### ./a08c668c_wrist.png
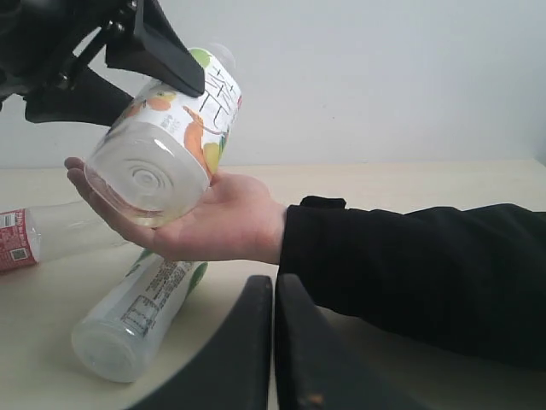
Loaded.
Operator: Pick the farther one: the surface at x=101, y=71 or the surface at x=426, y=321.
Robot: the surface at x=101, y=71
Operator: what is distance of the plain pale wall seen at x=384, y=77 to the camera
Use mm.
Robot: 623 millimetres
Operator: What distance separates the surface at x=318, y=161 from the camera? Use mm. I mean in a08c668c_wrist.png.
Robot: 696 millimetres
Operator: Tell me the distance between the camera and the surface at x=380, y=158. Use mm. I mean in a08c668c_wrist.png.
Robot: 693 millimetres
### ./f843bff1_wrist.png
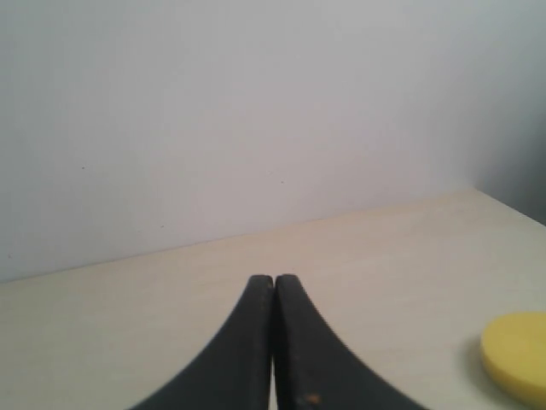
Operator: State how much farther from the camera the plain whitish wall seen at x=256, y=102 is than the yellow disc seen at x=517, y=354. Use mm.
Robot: 271 millimetres
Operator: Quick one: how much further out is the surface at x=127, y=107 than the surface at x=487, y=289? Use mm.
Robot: 128 millimetres
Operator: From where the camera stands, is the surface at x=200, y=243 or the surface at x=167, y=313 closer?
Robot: the surface at x=167, y=313
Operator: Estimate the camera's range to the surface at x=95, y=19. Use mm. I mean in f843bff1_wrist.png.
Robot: 563 millimetres
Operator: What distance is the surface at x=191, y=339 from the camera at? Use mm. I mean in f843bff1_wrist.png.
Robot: 480 millimetres
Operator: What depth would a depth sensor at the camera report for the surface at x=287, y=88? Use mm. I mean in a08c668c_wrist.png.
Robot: 633 millimetres
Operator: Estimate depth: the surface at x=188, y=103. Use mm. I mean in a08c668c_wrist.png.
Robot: 245 millimetres
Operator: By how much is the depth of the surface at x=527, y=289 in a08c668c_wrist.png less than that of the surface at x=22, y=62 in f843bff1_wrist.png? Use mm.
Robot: 322 millimetres
